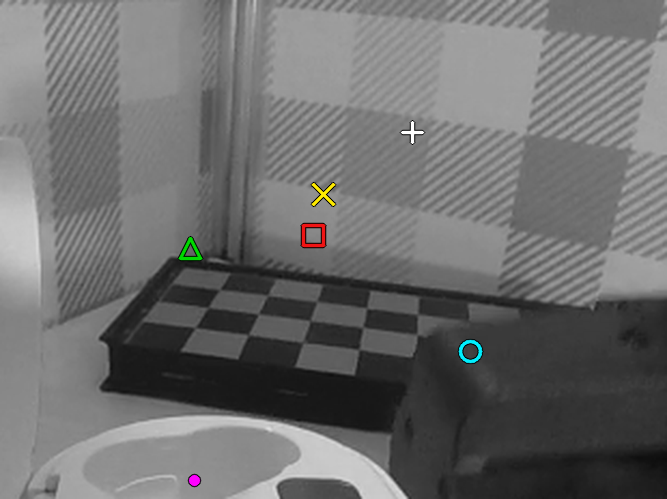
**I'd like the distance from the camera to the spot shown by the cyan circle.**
19.6 cm

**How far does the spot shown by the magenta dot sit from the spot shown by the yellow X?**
80.3 cm

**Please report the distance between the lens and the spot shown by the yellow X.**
89.3 cm

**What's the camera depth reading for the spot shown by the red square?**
90.9 cm

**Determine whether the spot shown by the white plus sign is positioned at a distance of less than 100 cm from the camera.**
Yes

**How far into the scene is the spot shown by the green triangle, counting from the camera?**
89.8 cm

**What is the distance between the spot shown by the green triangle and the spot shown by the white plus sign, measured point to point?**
26.0 cm

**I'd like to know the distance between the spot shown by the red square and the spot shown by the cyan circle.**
71.6 cm

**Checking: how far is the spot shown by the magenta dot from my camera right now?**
9.4 cm

